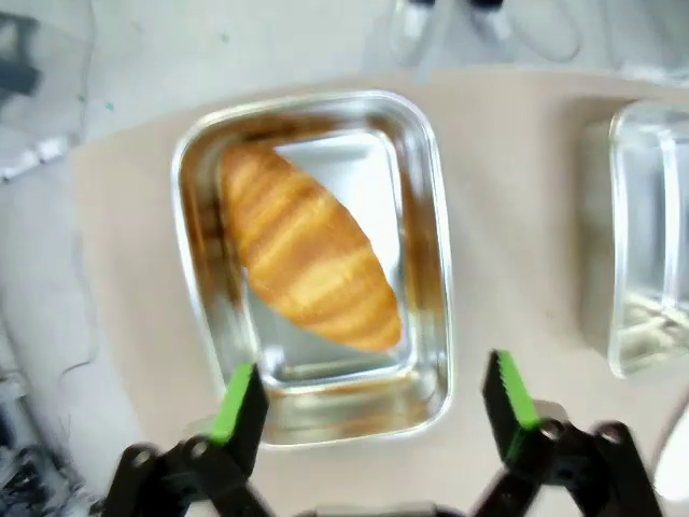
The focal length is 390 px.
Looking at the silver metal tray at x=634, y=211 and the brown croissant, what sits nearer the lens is the brown croissant.
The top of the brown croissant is 4 cm above the table.
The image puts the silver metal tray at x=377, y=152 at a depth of 22 cm.
